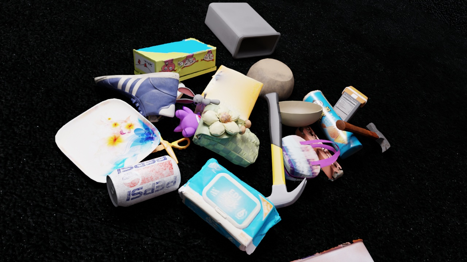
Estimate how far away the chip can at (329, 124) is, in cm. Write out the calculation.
Edge pixels: (310, 91), (353, 154)
Physical size across the line of sight: about 23.2 cm
Apparent size = sqrt((353 - 310)^2 + (154 - 91)^2) = 76 px
Focal length: about 330 px
Distance = focal length * physical size / apparent size = 330 * 23.2 / 76 = 100.7 cm
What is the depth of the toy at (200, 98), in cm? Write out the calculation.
Edge pixels: (178, 98), (218, 104)
Physical size across the line of sight: about 10.5 cm
Apparent size = sqrt((218 - 178)^2 + (104 - 98)^2) = 40 px
Distance = focal length * physical size / apparent size = 330 * 10.5 / 40 = 86.6 cm
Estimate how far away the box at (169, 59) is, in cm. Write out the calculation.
Edge pixels: (134, 70), (215, 54)
Physical size across the line of sight: about 24.4 cm
Apparent size = sqrt((215 - 134)^2 + (70 - 54)^2) = 83 px
Distance = focal length * physical size / apparent size = 330 * 24.4 / 83 = 97.0 cm
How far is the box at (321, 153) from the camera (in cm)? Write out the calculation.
Edge pixels: (300, 127), (339, 177)
Physical size across the line of sight: about 18.1 cm
Apparent size = sqrt((339 - 300)^2 + (177 - 127)^2) = 63 px
Distance = focal length * physical size / apparent size = 330 * 18.1 / 63 = 94.8 cm
